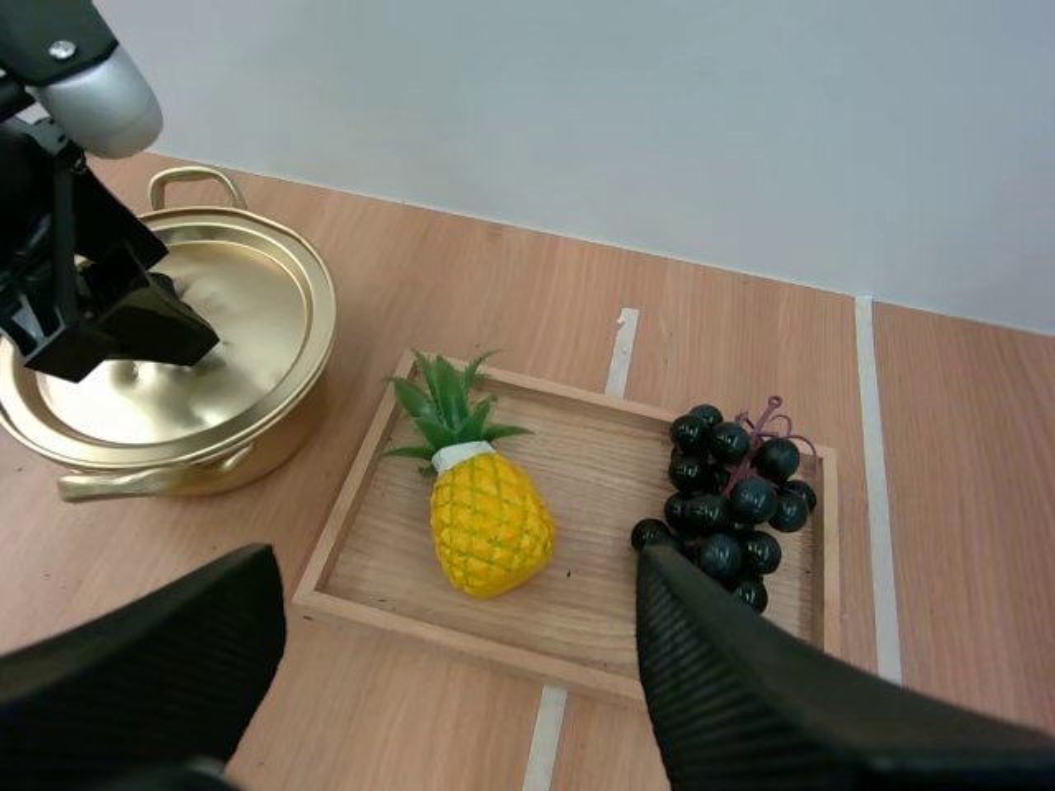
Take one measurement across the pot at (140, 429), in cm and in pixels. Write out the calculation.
Physical span ≈ 17.7 cm
Edge pixels: (60, 492), (297, 236)
Span in the image = √((297 − 60)² + (492 − 236)²) = 349 px
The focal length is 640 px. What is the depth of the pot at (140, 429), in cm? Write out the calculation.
Distance = focal length × physical span / span in the image = 640 × 17.7 / 349 = 32.5 cm
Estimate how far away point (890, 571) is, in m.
0.351
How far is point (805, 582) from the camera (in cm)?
33.6
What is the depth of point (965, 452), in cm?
39.5
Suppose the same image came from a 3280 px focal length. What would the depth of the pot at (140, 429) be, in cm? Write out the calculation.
Distance = focal length × physical span / span in the image = 3280 × 17.7 / 349 = 166.3 cm
